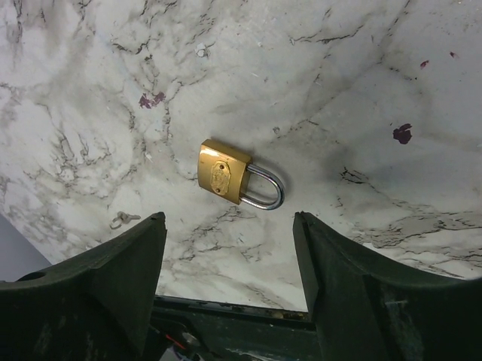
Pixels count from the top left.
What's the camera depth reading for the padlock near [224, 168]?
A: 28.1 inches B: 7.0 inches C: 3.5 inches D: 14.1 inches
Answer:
B
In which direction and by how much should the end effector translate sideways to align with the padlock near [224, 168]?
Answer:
0.2 inches left
